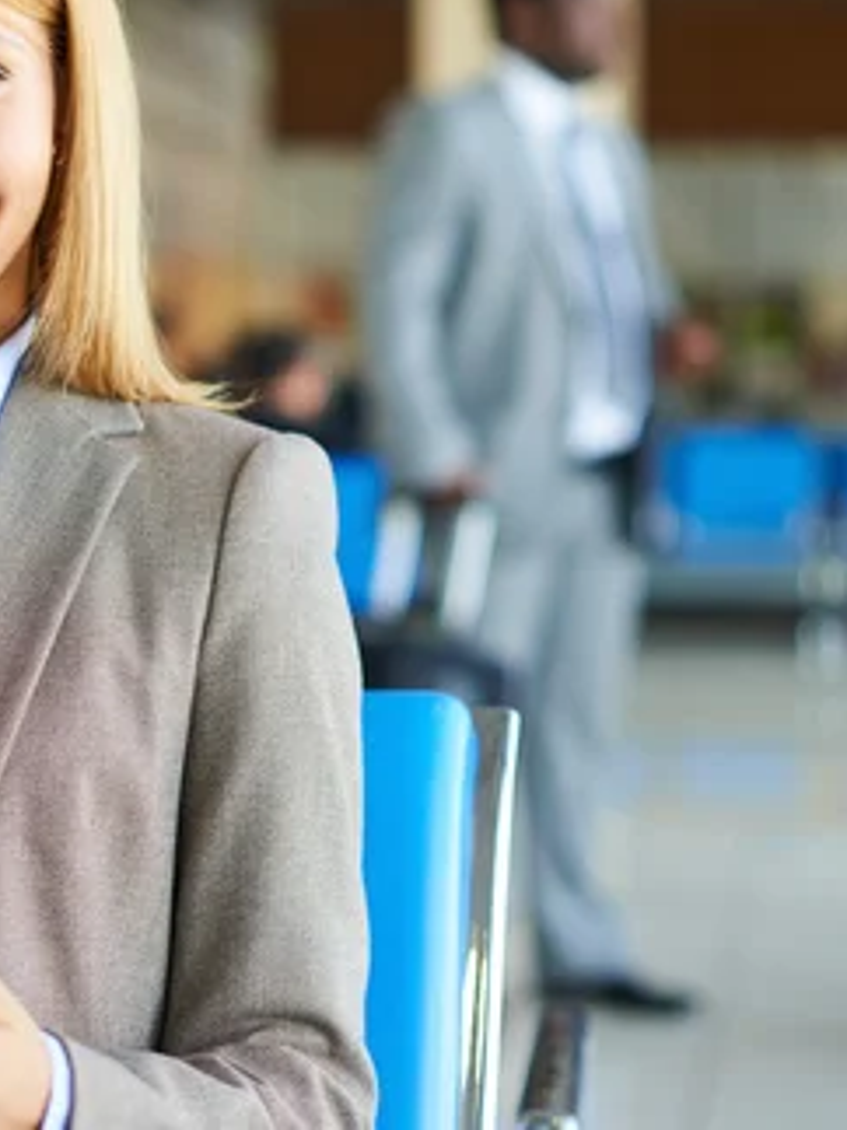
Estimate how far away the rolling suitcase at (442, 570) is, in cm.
413.7
